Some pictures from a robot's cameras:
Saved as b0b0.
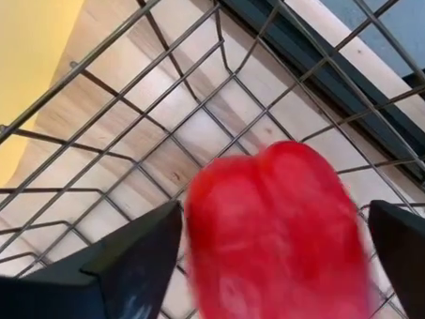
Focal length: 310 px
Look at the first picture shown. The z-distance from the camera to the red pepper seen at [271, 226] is 3.4in.
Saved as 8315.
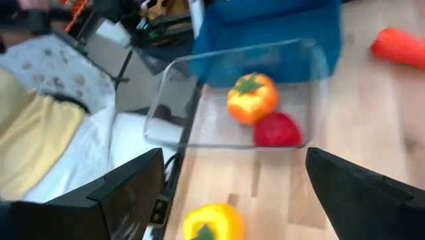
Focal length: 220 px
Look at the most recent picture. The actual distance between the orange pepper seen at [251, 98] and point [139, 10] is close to 17.4in.
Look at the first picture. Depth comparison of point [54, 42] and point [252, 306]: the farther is point [54, 42].
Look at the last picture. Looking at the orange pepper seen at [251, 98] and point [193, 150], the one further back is point [193, 150].
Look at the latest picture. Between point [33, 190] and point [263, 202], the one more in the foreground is point [263, 202].
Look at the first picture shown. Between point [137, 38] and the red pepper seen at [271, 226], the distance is 5.7in.
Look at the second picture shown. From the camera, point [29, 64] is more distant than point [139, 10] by 35.3in.
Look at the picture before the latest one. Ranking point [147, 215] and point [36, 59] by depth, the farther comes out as point [36, 59].
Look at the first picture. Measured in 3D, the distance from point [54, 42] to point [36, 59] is 0.5in.
